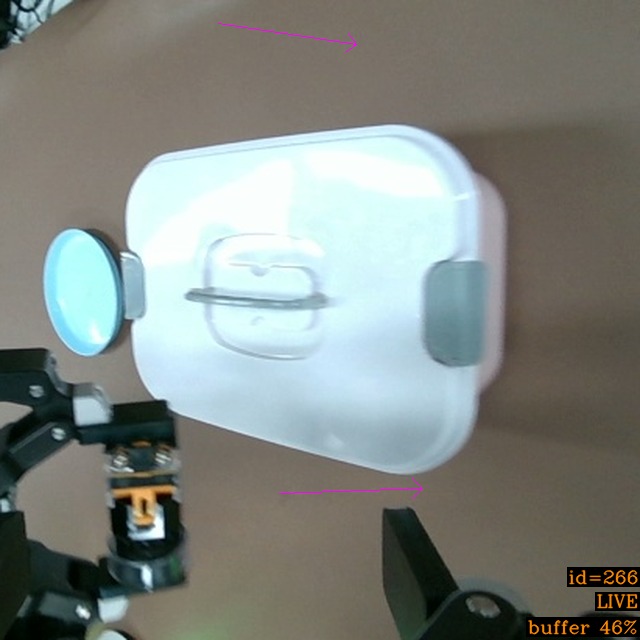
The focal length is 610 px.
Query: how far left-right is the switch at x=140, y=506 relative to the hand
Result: From here, 2.8cm to the left.
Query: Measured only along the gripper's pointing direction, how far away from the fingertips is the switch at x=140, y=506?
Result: About 5.9cm.
